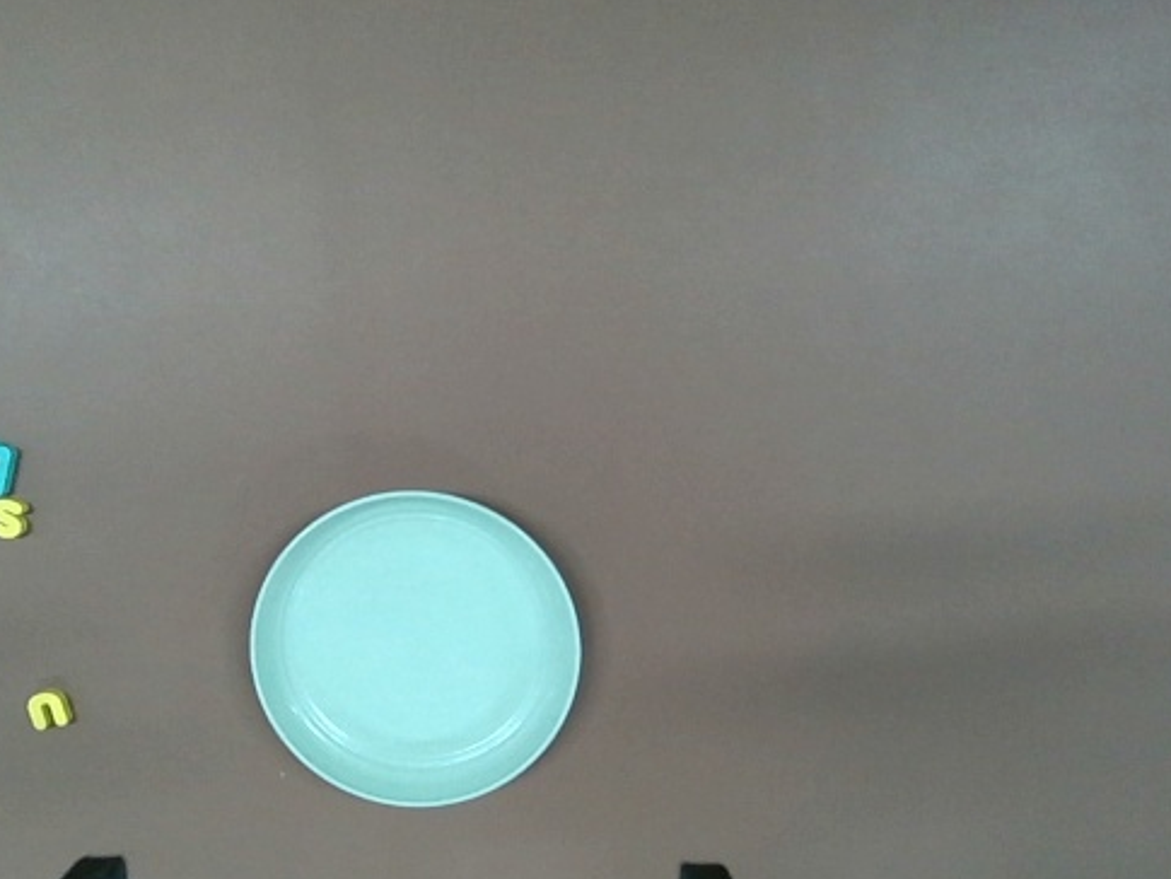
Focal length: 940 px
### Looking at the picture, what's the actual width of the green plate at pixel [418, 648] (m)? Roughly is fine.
Roughly 0.20 metres.

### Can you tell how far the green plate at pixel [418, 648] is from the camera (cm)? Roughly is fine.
Close to 58 centimetres.

